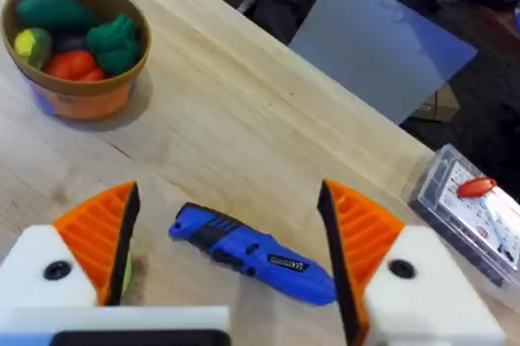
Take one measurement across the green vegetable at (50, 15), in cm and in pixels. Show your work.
Physical size ≈ 7.8 cm
Edges: (18, 15), (93, 15)
Apparent size = 93 − 18 = 75 px
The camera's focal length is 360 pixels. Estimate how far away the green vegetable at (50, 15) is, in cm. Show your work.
Depth = focal length × physical size / apparent size = 360 × 7.8 / 75 = 37.4 cm
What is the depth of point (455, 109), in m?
1.81
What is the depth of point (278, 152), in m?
0.49
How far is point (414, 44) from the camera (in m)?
1.34
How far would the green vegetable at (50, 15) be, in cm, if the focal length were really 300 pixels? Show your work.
Depth = focal length × physical size / apparent size = 300 × 7.8 / 75 = 31.2 cm
